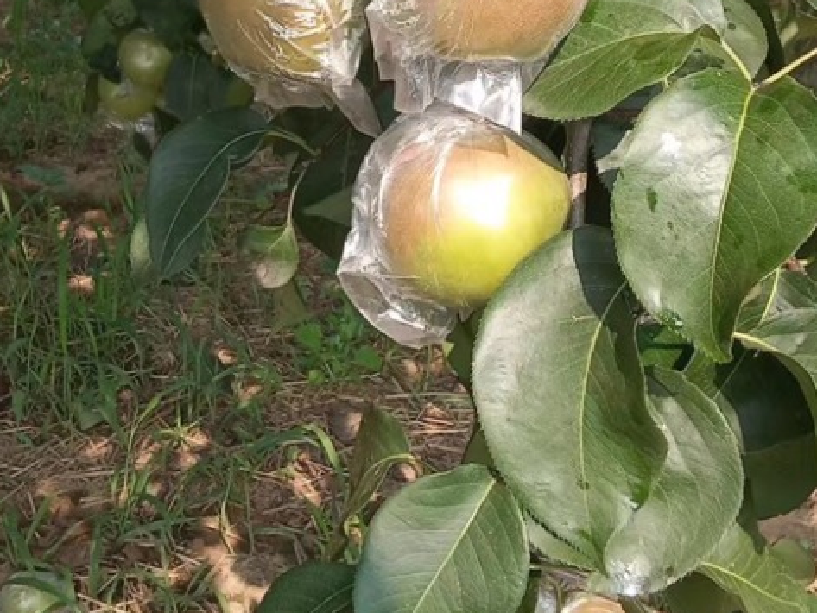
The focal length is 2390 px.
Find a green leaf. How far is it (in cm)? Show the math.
Pixel: (567, 389)
Edge pixels: (551, 242), (586, 555)
Span in pixels = sqrt((586 - 551)^2 + (555 - 242)^2) = 315 px
Physical span: about 9.9 cm
Depth = focal length * physical span / span in pixels = 2390 * 9.9 / 315 = 75.1 cm
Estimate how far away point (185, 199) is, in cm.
103.5
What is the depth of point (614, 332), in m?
0.754
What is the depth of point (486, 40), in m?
0.766
